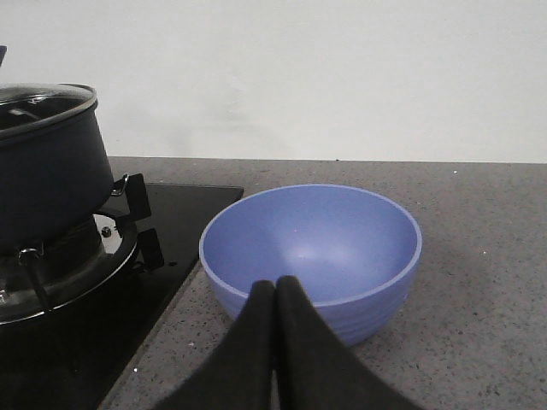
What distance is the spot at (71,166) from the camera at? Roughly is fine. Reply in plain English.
Along the camera's viewing axis, the spot at (71,166) is 32 cm out.
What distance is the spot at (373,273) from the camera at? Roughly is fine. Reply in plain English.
Along the camera's viewing axis, the spot at (373,273) is 33 cm out.
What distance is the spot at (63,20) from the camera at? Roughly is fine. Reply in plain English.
Along the camera's viewing axis, the spot at (63,20) is 57 cm out.
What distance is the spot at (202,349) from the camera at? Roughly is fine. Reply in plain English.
Along the camera's viewing axis, the spot at (202,349) is 30 cm out.
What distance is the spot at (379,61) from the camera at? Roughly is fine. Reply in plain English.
Along the camera's viewing axis, the spot at (379,61) is 52 cm out.
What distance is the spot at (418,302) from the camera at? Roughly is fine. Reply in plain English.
Along the camera's viewing axis, the spot at (418,302) is 32 cm out.
